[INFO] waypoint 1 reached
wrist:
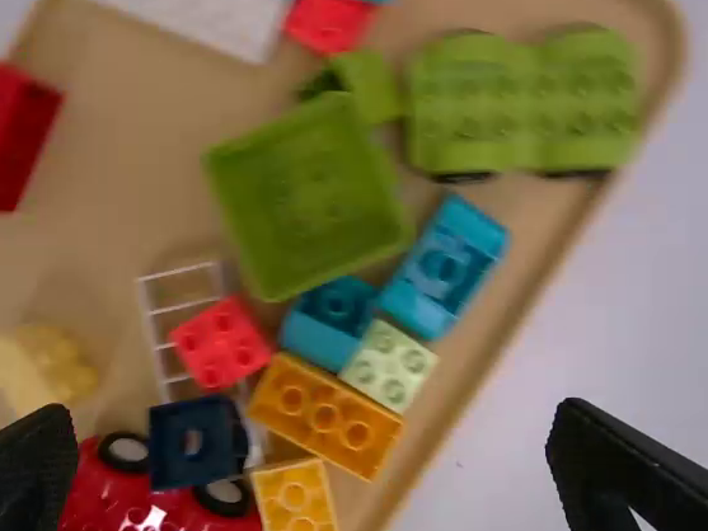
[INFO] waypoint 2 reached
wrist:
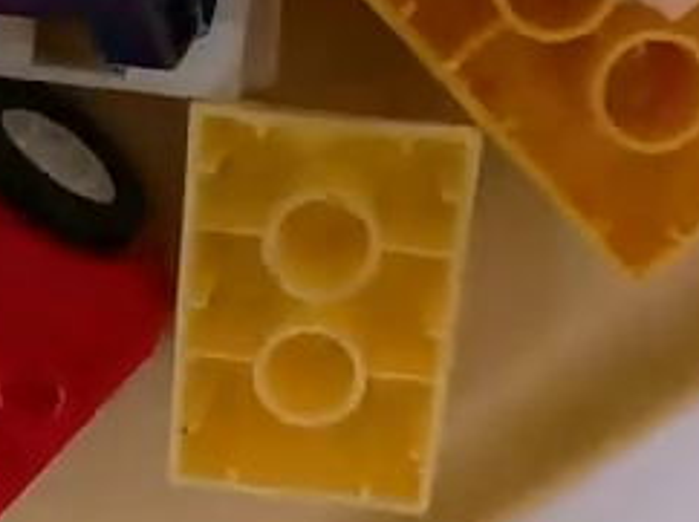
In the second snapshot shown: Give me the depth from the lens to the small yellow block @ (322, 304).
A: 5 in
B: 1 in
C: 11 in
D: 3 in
A: 5 in
